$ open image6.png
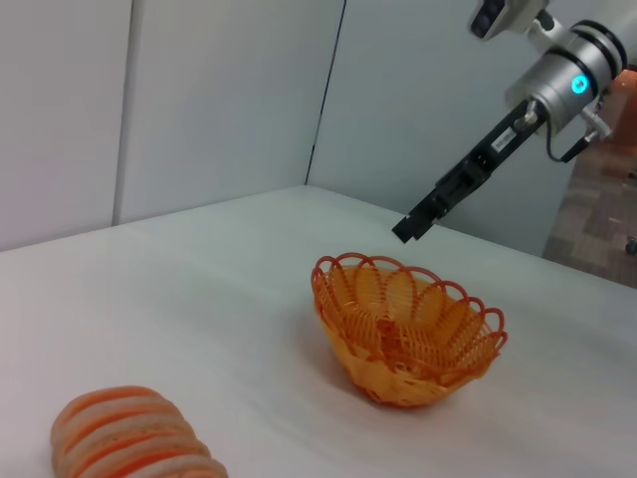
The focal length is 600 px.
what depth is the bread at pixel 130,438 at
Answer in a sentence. Measured from the camera, the bread at pixel 130,438 is 250 mm away.
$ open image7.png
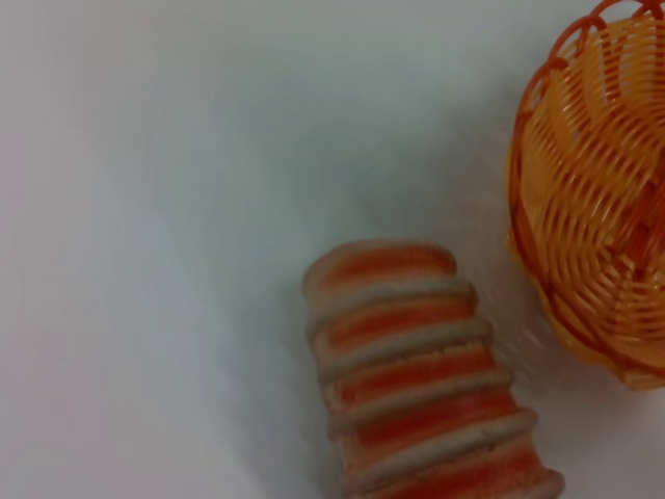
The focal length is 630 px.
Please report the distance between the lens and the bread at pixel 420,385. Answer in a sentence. Relative to the camera, the bread at pixel 420,385 sits at a depth of 180 mm.
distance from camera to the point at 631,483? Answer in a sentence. The camera is separated from the point at 631,483 by 216 mm.
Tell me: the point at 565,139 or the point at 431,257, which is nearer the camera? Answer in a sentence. For the point at 565,139 versus the point at 431,257, closer to the camera is the point at 431,257.
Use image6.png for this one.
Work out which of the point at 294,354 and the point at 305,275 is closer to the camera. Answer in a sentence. Comparing the point at 294,354 with the point at 305,275, the nearer to the camera is the point at 294,354.
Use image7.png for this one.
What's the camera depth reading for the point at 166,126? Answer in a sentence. Measured from the camera, the point at 166,126 is 258 mm away.
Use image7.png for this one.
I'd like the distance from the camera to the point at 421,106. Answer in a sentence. The camera sees the point at 421,106 at a depth of 281 mm.
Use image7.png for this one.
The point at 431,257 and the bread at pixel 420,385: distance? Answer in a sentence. The distance separating the point at 431,257 and the bread at pixel 420,385 is roughly 45 mm.
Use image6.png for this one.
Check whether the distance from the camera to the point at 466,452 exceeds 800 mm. no
